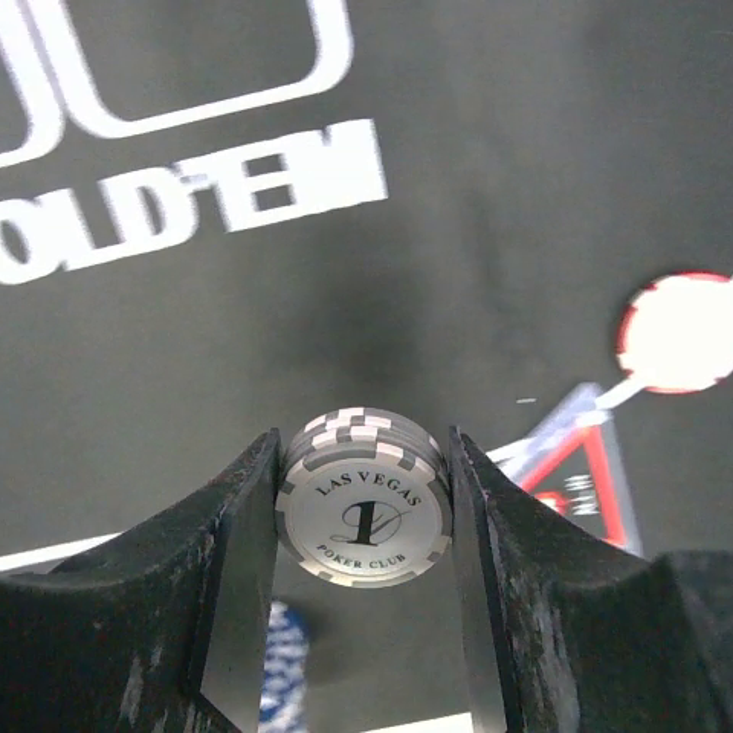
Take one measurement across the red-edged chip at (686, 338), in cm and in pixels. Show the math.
Real size ≈ 3.9 cm
Edge pixels: (686, 274), (686, 391)
Size in pixels = 391 - 274 = 117 px
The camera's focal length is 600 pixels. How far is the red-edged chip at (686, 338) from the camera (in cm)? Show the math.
Depth = focal length * real size / size in pixels = 600 * 3.9 / 117 = 20.0 cm
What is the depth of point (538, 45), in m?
0.159
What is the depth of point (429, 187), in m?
0.171
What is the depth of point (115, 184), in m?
0.165
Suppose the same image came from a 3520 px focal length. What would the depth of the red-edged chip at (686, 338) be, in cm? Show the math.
Depth = focal length * real size / size in pixels = 3520 * 3.9 / 117 = 117.3 cm
